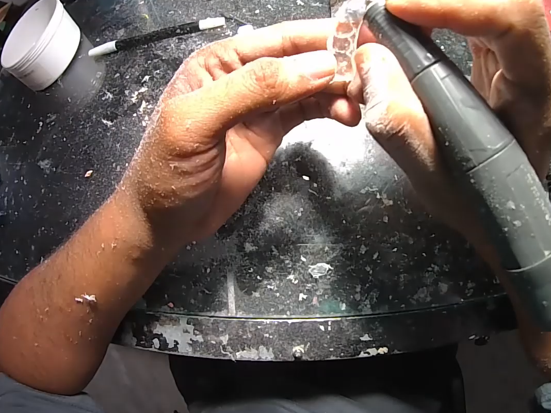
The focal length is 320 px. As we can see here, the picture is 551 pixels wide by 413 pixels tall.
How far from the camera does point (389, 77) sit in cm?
9.6

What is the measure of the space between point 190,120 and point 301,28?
6.3 centimetres

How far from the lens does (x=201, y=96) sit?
11.1 cm

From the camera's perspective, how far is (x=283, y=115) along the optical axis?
0.186m

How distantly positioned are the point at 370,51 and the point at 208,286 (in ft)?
0.612

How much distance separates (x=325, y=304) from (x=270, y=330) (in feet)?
0.145

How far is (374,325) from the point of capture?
210 mm

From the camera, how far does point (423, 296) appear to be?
0.687 feet

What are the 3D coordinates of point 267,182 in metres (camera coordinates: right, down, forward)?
(-0.006, -0.017, 0.231)

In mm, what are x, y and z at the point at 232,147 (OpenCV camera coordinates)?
(-24, -31, 170)

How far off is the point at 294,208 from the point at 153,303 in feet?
0.438

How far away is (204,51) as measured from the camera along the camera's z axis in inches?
5.41

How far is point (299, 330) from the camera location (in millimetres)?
215

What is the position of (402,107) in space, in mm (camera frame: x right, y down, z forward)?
(41, -33, 94)

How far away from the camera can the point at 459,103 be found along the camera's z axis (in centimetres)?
8.4

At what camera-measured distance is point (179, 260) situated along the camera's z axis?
8.99 inches
